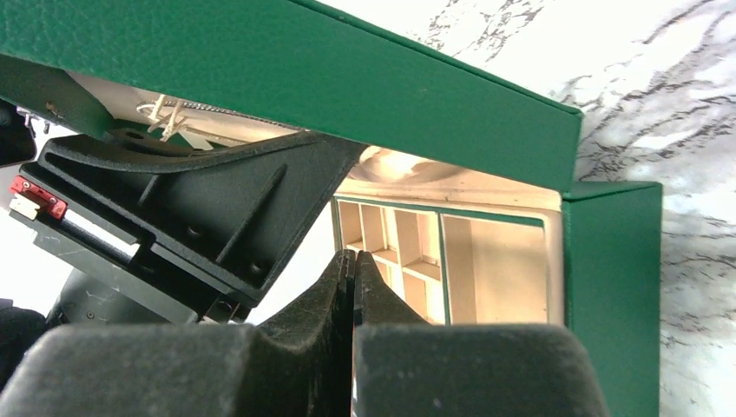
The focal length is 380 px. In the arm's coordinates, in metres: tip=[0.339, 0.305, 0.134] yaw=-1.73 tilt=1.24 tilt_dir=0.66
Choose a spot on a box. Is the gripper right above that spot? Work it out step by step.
Box: pixel (607, 287)
Where the gripper would land: (498, 238)
Offset right in the image ≈ 0.052 m
Offset up in the image ≈ -0.008 m
Image right, in the arm's axes = (cos(yaw), sin(yaw)) = (cos(-1.73), sin(-1.73)) = (-0.159, -0.987)
Image up, in the arm's axes = (-sin(yaw), cos(yaw)) = (0.987, -0.159)
Move = offset right × image right + offset up × image up = 0.052 × (-0.159, -0.987) + (-0.008) × (0.987, -0.159) = (-0.016, -0.050) m
New position = tip + move = (0.339, 0.305) + (-0.016, -0.050) = (0.323, 0.255) m
Length of the move = √((-0.016)² + (-0.050)²) = 0.052 m
Lined up (within 0.02 m)? 0.052 ≥ 0.02, so no
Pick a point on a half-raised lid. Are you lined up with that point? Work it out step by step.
Half-raised lid: pixel (347, 78)
Where the gripper would land: (498, 238)
Offset right in the image ≈ 0.048 m, ignoring height (the point only appears left of the landing spot because of the viewpoint)
Offset up in the image ≈ 0.059 m
Image right, in the arm's axes = (cos(yaw), sin(yaw)) = (cos(-1.73), sin(-1.73)) = (-0.159, -0.987)
Image up, in the arm's axes = (-sin(yaw), cos(yaw)) = (0.987, -0.159)
Move = offset right × image right + offset up × image up = 0.048 × (-0.159, -0.987) + 0.059 × (0.987, -0.159) = (0.051, -0.057) m
New position = tip + move = (0.339, 0.305) + (0.051, -0.057) = (0.390, 0.248) m
Length of the move = √(0.051² + (-0.057)²) = 0.076 m
Lined up (within 0.02 m)? 0.076 ≥ 0.02, so no
